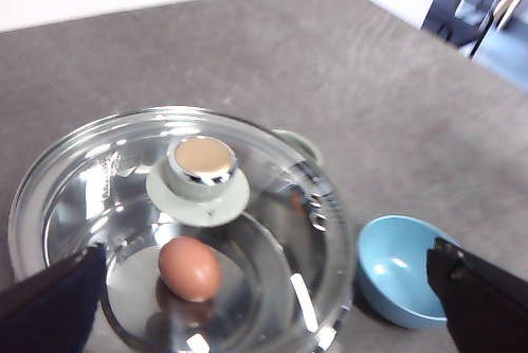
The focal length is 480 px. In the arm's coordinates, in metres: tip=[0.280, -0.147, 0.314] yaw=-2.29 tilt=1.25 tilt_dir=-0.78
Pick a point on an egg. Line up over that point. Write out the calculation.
Egg: at (189, 266)
Spot straight below the gripper: below the image
Offset right in the image ≈ -0.025 m
Offset up in the image ≈ 0.159 m
Image right, in the arm's axes = (cos(yaw), sin(yaw)) = (cos(-2.29), sin(-2.29)) = (-0.659, -0.752)
Image up, in the arm's axes = (-sin(yaw), cos(yaw)) = (0.752, -0.659)
Move = offset right × image right + offset up × image up = -0.025 × (-0.659, -0.752) + 0.159 × (0.752, -0.659) = (0.136, -0.086) m
New position = tip + move = (0.280, -0.147) + (0.136, -0.086) = (0.416, -0.233) m
Length of the move = √(0.136² + (-0.086)²) = 0.161 m
Lined up already (within 0.02 m)? 0.161 ≥ 0.02, so no
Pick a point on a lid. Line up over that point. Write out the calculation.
Lid: at (201, 180)
Spot straight below the gripper: below the image
Offset right in the image ≈ -0.024 m
Offset up in the image ≈ 0.149 m
Image right, in the arm's axes = (cos(yaw), sin(yaw)) = (cos(-2.29), sin(-2.29)) = (-0.659, -0.752)
Image up, in the arm's axes = (-sin(yaw), cos(yaw)) = (0.752, -0.659)
Move = offset right × image right + offset up × image up = -0.024 × (-0.659, -0.752) + 0.149 × (0.752, -0.659) = (0.128, -0.080) m
New position = tip + move = (0.280, -0.147) + (0.128, -0.080) = (0.408, -0.227) m
Length of the move = √(0.128² + (-0.080)²) = 0.151 m
Lined up already (within 0.02 m)? 0.151 ≥ 0.02, so no
